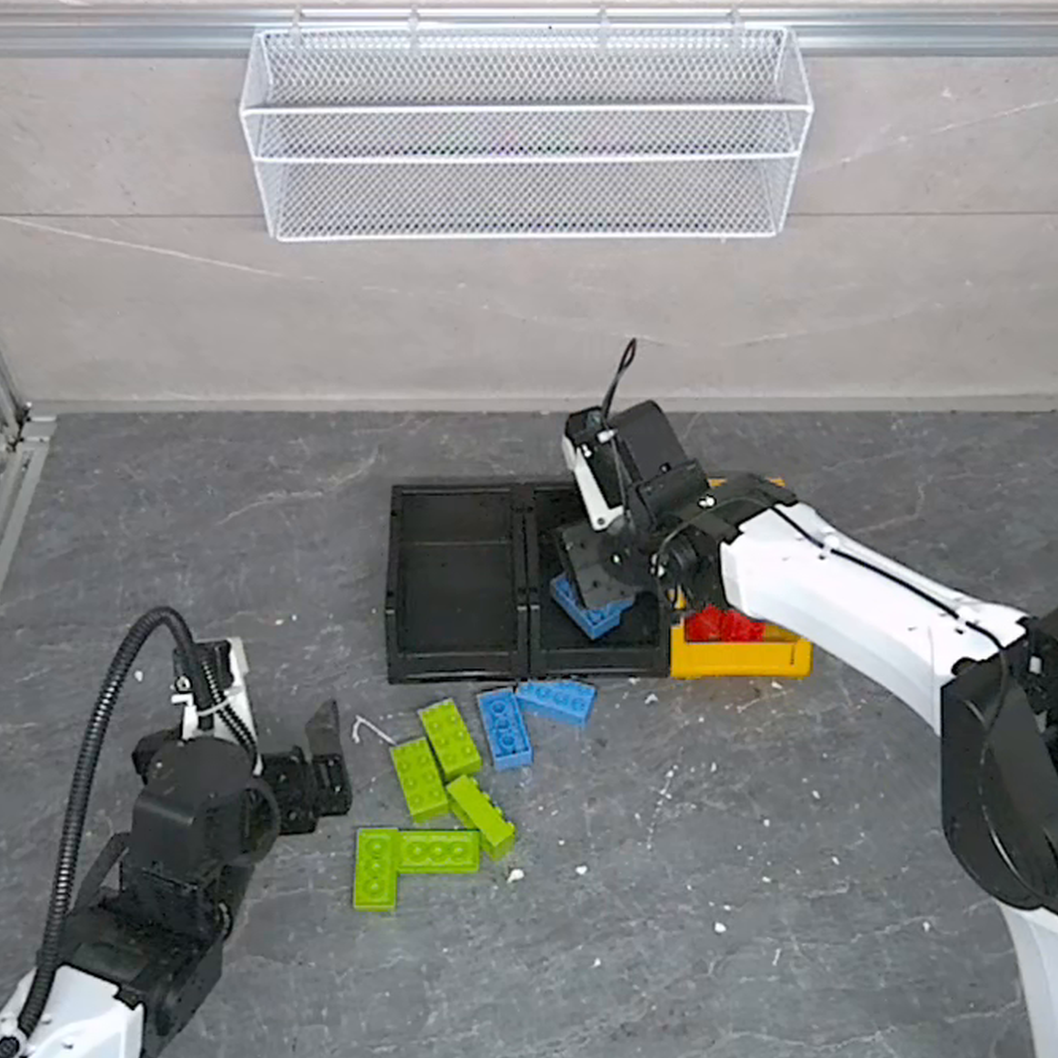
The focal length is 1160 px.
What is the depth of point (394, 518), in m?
1.047
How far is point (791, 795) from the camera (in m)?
0.955
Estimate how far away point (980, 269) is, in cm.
113.9
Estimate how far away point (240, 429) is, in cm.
122.0
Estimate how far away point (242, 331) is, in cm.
119.7
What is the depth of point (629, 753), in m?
0.971
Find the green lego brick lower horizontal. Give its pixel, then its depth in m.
(415, 852), 0.916 m
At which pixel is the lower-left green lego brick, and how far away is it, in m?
(375, 852), 0.914 m
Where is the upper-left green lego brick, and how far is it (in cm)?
(426, 795), 93.4 cm
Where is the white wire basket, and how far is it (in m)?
(602, 150), 0.958 m
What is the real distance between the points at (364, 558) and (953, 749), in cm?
65.3
